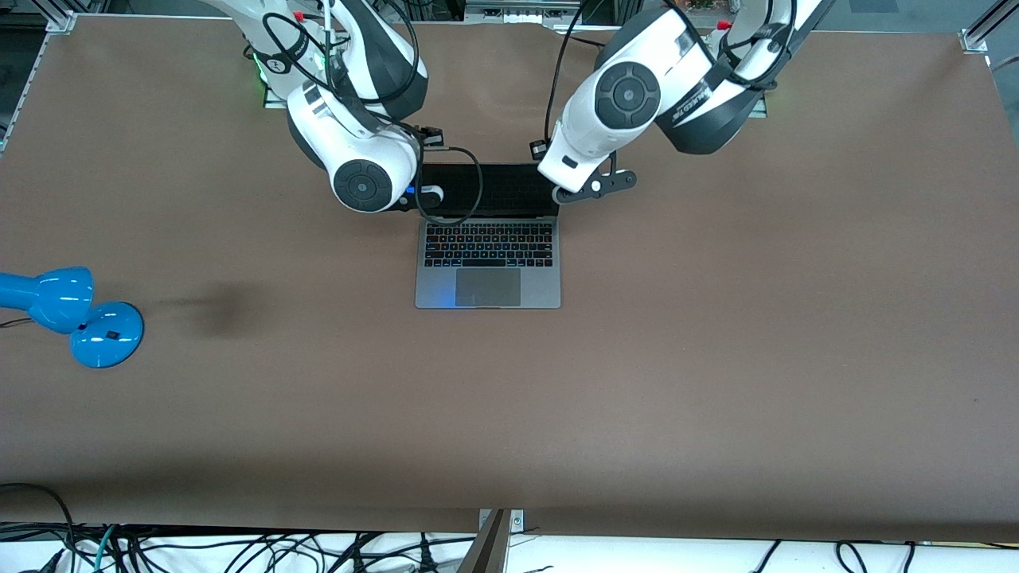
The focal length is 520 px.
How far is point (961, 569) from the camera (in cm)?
95.1
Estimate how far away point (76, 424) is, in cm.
101.8
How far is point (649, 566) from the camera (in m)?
0.94
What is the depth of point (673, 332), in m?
1.08
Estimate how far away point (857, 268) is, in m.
1.12
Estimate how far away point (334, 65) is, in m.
0.60
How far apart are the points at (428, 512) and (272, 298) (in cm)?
54.6
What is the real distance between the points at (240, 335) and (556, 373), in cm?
65.8
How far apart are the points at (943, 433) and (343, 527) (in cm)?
116.4
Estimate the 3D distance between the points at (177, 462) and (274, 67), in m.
0.85
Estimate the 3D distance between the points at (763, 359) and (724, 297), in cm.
14.6
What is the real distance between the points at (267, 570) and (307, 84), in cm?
82.2
